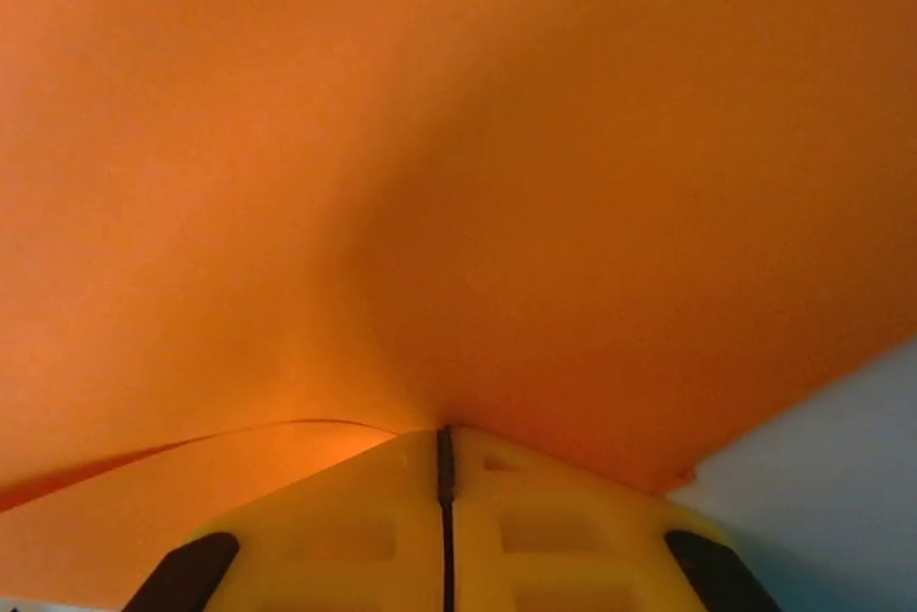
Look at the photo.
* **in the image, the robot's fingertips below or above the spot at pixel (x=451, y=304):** below
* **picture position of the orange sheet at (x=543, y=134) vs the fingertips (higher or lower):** higher
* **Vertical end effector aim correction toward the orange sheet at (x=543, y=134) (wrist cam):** up
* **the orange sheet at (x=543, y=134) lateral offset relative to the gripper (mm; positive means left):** -10
